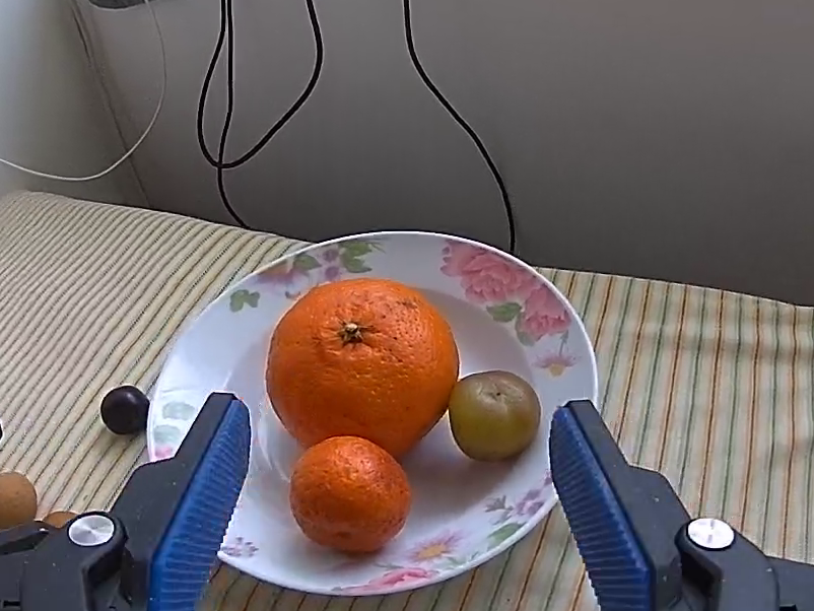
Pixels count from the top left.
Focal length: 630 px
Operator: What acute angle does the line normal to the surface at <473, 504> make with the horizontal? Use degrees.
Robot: 63 degrees
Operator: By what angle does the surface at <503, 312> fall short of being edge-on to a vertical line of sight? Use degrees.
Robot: 58 degrees
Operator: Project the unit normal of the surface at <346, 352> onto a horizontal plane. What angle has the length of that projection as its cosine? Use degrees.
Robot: 71 degrees
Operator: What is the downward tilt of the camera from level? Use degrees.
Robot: 44 degrees
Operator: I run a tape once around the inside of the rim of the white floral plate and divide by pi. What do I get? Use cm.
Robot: 17 cm
